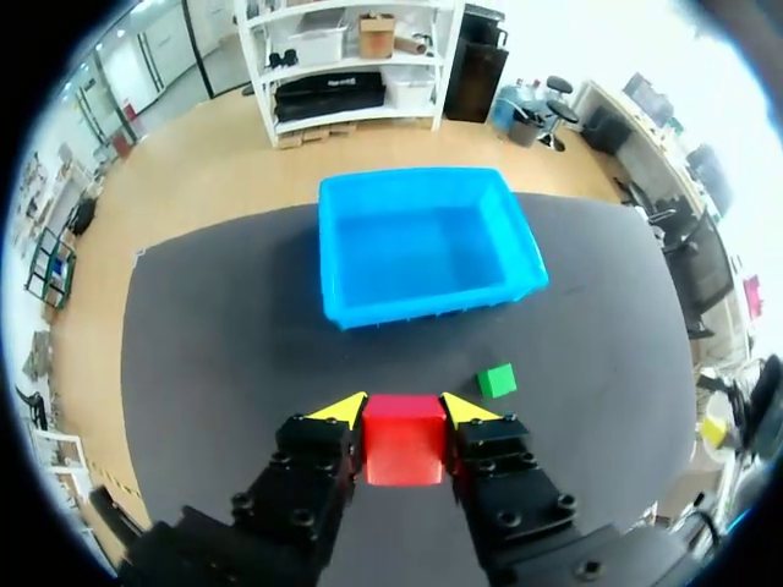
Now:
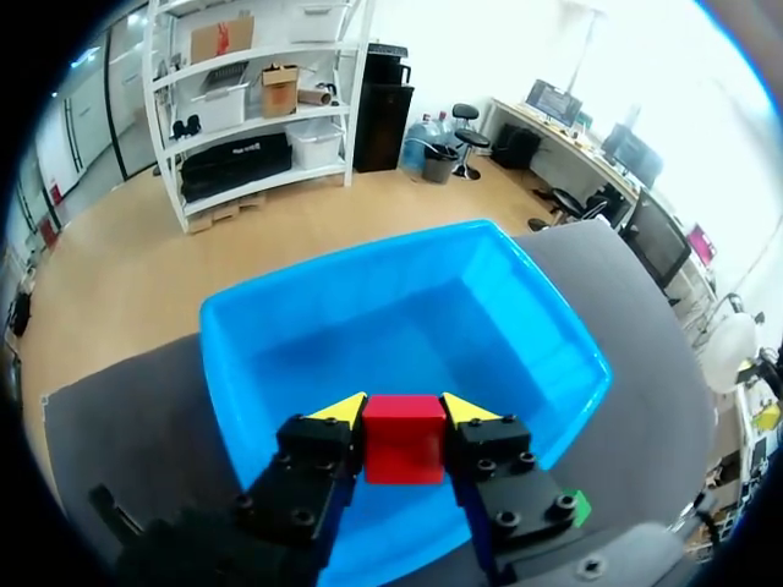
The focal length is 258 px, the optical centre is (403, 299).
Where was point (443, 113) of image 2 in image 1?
[537, 81]
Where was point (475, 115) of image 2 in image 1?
[569, 90]
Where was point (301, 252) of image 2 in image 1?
hidden
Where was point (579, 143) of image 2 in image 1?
[664, 147]
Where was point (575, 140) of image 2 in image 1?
[661, 142]
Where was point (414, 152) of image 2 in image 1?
[503, 111]
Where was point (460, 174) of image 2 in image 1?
[546, 142]
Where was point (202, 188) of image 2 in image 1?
[295, 111]
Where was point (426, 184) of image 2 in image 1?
[510, 143]
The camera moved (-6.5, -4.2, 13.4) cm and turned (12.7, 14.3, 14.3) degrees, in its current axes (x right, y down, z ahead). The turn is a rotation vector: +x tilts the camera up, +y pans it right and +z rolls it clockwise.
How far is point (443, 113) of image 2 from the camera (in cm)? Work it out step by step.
In image 1: (537, 81)
Lens distortion: too large to triangulate
Depth ≈ 166.9 cm
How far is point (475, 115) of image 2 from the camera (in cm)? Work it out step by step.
In image 1: (569, 90)
Lens distortion: too large to triangulate
Depth ≈ 170.9 cm
